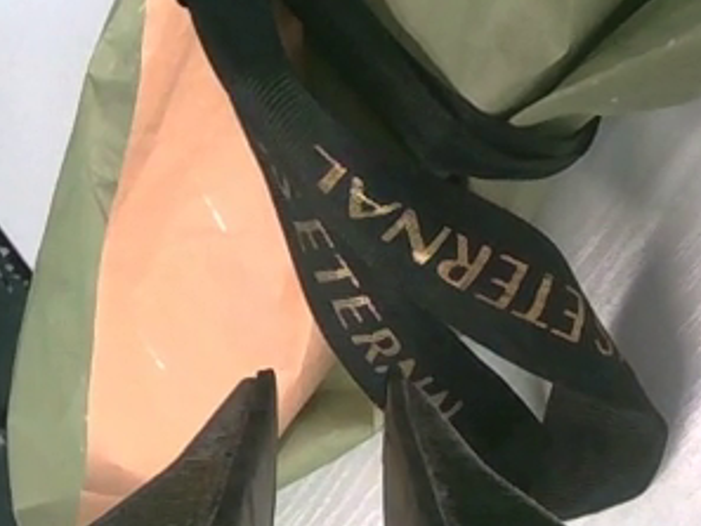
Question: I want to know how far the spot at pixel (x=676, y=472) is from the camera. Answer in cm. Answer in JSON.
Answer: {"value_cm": 20.8}

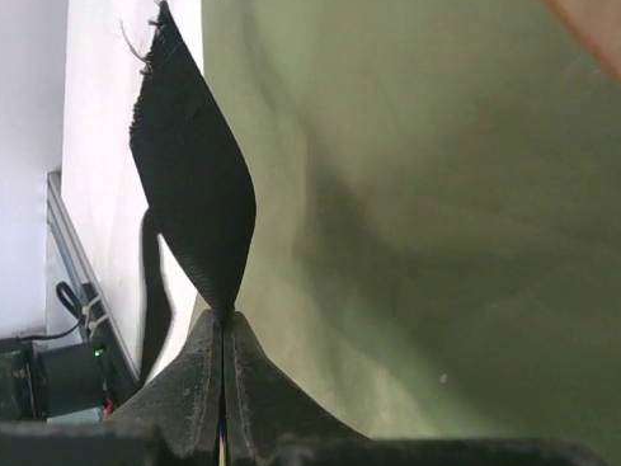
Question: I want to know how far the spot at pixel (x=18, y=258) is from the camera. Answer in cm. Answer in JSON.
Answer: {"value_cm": 71.9}

